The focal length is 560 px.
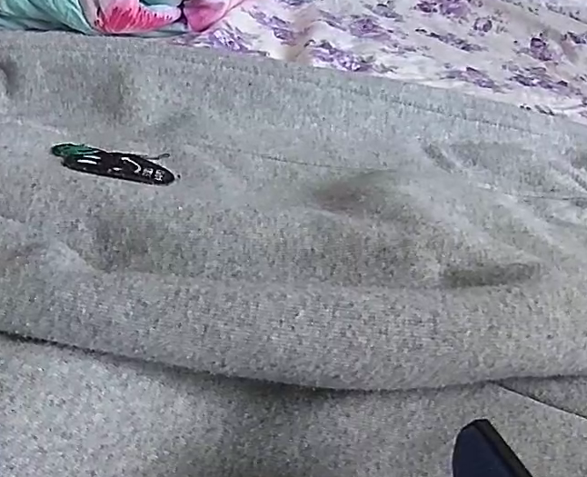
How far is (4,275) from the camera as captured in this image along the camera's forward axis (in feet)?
0.42

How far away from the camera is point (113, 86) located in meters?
0.24

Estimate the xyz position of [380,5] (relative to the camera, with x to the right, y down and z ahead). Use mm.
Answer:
(93, -236, 531)

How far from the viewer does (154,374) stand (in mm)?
137

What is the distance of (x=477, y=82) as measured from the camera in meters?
0.39

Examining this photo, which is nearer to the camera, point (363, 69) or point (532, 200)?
point (532, 200)

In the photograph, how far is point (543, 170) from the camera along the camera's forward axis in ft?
0.89

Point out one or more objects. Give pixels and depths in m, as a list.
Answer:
- small dark logo (114, 164): 0.187 m

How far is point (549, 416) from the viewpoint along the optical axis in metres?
0.15

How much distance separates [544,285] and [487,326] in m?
0.03

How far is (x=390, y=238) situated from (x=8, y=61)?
7.39 inches

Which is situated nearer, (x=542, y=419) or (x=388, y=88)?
(x=542, y=419)

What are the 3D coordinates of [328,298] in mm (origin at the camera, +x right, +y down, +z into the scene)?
(9, 14, 135)

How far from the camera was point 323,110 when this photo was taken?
27.2 cm

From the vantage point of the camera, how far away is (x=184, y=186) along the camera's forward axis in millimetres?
189

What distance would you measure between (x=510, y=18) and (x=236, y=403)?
1.734ft

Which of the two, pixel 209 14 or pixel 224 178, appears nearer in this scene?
pixel 224 178
